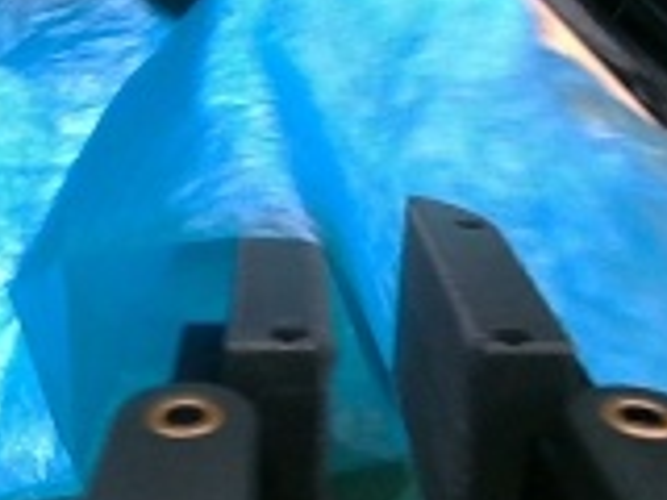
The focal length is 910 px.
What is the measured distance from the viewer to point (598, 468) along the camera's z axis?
6.5 centimetres

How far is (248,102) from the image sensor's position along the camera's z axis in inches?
5.36

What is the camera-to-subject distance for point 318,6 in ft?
0.48

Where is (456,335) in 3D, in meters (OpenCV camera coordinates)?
(0.010, 0.007, 0.079)

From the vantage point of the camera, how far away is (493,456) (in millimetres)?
77

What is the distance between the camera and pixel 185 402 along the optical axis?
7.1 centimetres

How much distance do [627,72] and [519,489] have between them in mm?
1739

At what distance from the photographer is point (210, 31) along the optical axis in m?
0.14

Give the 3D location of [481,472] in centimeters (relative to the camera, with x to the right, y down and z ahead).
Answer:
(1.2, 1.9, 7.7)

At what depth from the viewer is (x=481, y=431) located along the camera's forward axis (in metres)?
0.08

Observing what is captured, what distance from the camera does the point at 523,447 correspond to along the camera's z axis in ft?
0.25

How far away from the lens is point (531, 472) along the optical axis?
0.08m

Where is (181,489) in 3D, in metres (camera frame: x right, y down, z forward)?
(-0.010, 0.016, 0.061)
